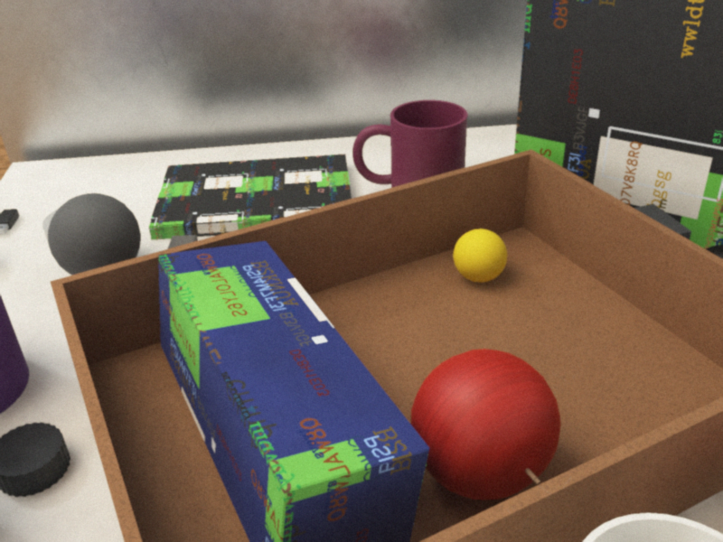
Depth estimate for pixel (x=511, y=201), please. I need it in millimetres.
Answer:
Approximately 652 mm
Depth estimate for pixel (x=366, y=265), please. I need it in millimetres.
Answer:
Approximately 611 mm
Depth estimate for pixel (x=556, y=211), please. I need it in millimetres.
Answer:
Approximately 624 mm
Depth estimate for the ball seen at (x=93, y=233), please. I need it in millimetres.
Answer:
Approximately 585 mm
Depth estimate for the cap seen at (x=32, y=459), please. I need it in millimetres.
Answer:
Approximately 442 mm
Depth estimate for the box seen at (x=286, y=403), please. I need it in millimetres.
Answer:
Approximately 379 mm
